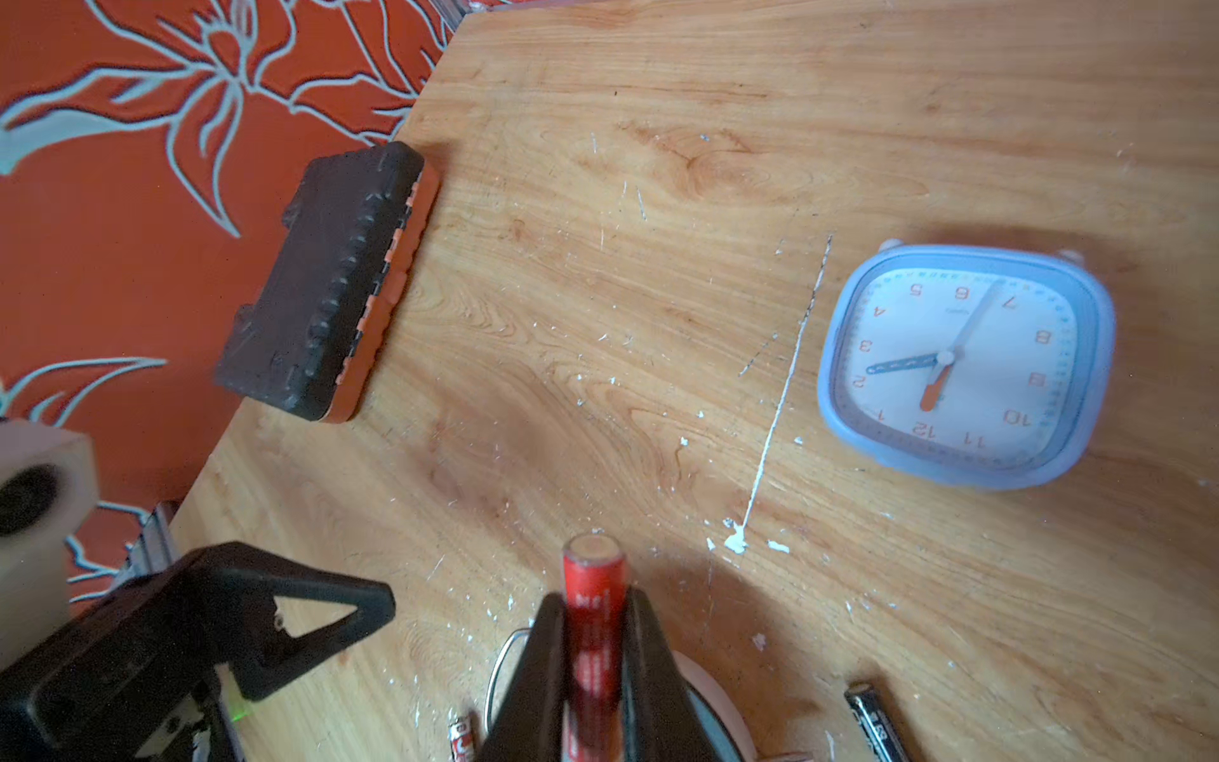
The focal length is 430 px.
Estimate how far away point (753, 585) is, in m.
0.22
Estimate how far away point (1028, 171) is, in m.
0.22
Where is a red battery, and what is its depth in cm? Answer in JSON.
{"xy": [593, 593], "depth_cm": 8.1}
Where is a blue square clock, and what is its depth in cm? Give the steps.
Pixel: (964, 362)
Edges: (953, 483), (978, 247)
Span in pixels = √((978 − 953)² + (483 − 247)²) = 237 px
True span ≈ 9.2 cm
Distance = focal length × true span / span in pixels = 430 × 9.2 / 237 = 16.7 cm
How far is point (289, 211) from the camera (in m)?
0.48
